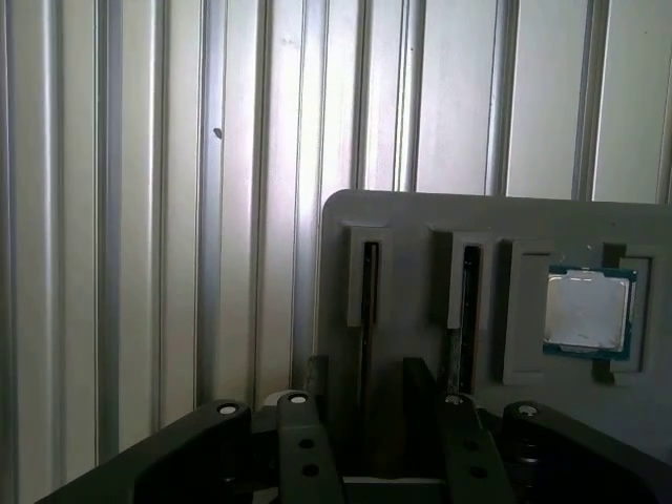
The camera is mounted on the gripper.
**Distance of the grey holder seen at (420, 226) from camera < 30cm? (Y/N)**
Y

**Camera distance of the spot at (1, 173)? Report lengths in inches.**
6.3in

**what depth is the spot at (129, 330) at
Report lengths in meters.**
0.169m

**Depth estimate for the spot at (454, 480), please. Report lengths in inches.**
3.0in

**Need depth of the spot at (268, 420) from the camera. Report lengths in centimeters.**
11.0cm

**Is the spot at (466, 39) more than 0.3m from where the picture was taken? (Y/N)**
N

